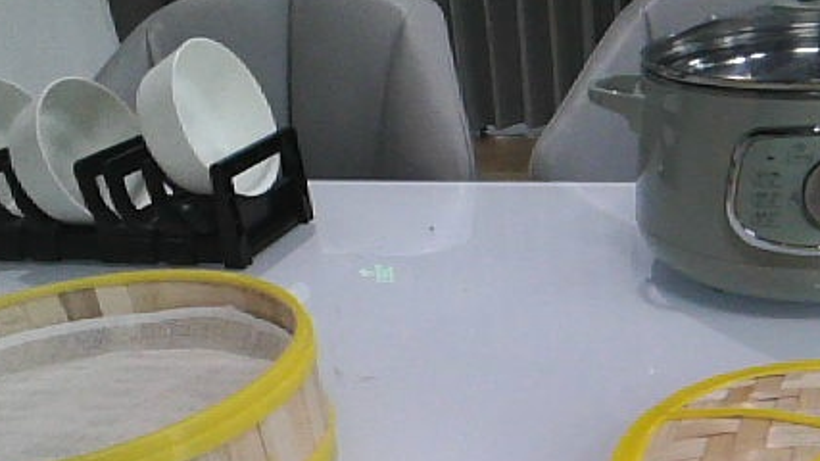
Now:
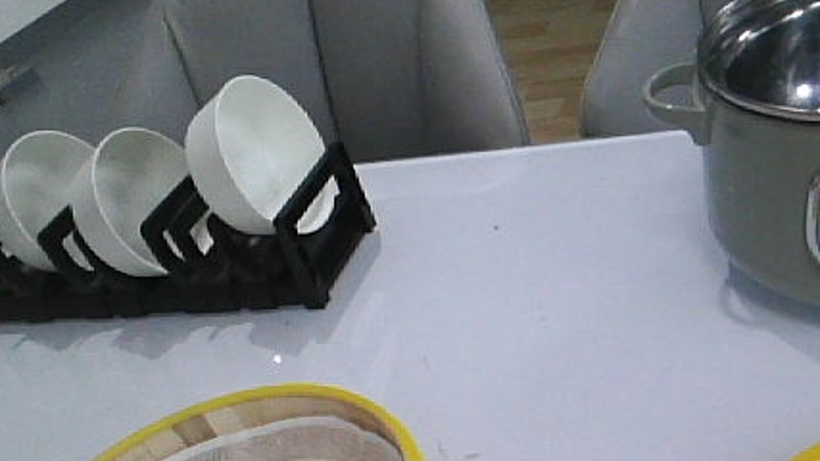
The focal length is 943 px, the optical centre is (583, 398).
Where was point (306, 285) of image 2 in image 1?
[230, 238]
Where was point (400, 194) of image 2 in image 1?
[344, 203]
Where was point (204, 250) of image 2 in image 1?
[138, 206]
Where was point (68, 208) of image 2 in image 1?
[5, 150]
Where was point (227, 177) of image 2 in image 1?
[174, 123]
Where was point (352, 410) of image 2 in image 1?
[251, 297]
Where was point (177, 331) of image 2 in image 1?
[88, 276]
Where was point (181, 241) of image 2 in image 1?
[114, 188]
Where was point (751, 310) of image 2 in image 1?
[669, 298]
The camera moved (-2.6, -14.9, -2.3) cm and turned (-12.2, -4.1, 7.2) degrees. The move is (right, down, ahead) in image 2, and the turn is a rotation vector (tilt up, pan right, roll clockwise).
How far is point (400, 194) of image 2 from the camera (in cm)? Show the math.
Same point in image 1: (344, 203)
Lens distortion: small
Without the rotation = (344, 203) rotated by (12.2, 4.1, -7.2) degrees = (365, 16)
Disparity in y = 16 − 194 = -178 px
Pixels from centre = 16 − 398 = -382 px
Depth = (focal length × move down − pixels from centre × move ahead) ÷ disparity = (943 × (-14.9) − (-382) × (-2.3)) ÷ (-178) = (-14050.7 − 878.6) ÷ (-178) = -14929.3 ÷ (-178) = 83.9 cm
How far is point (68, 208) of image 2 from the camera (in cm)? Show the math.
Same point in image 1: (5, 150)
Lens distortion: small
Without the rotation = (5, 150) rotated by (12.2, 4.1, -7.2) degrees = (17, 11)
Disparity in y = 11 − 208 = -197 px
Pixels from centre = 11 − 398 = -387 px
Depth = (focal length × move down − pixels from centre × move ahead) ÷ disparity = (943 × (-14.9) − (-387) × (-2.3)) ÷ (-197) = (-14050.7 − 890.1) ÷ (-197) = -14940.8 ÷ (-197) = 75.8 cm
